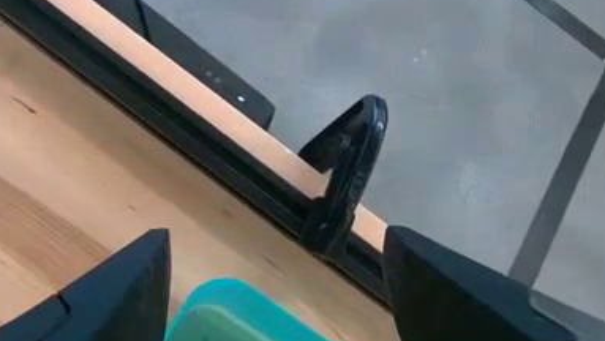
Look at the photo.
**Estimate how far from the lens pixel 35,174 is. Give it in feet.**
approximately 0.8 feet

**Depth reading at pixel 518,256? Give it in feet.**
approximately 4.6 feet

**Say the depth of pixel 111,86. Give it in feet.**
approximately 0.9 feet

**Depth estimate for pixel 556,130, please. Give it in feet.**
approximately 5.1 feet

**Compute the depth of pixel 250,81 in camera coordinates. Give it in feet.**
approximately 4.2 feet

